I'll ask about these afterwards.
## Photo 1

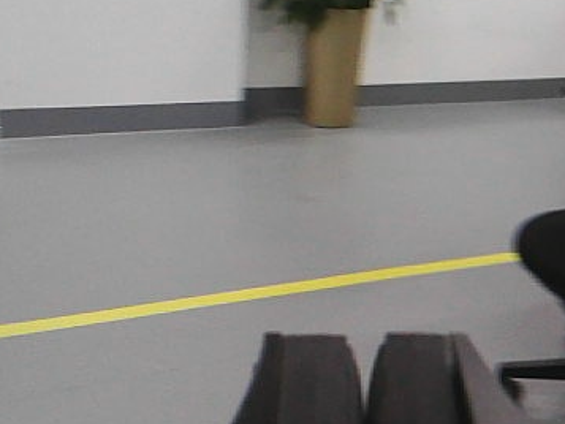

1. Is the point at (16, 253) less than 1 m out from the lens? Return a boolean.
false
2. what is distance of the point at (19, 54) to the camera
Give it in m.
approx. 3.07 m
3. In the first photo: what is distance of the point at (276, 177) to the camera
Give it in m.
approx. 2.85 m
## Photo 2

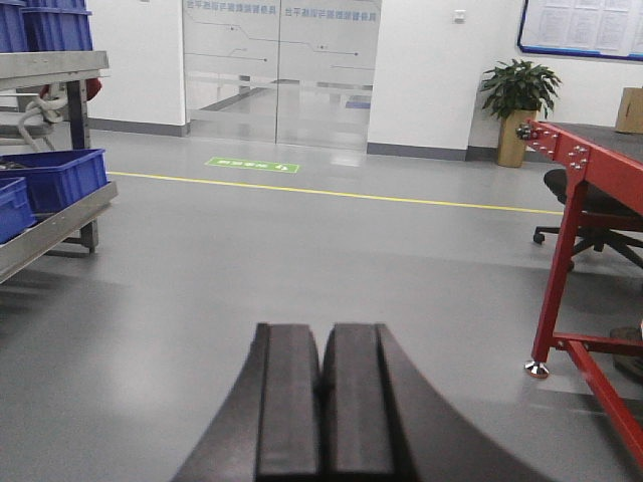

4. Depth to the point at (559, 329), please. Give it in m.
approx. 1.96 m
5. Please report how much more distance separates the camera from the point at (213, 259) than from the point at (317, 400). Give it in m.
approx. 2.25 m
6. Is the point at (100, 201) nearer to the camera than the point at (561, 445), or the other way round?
the point at (561, 445)
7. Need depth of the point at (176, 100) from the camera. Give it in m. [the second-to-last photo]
approx. 3.30 m
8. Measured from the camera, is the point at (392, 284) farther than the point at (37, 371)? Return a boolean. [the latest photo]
true
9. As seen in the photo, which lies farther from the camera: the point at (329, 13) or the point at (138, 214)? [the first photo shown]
the point at (329, 13)
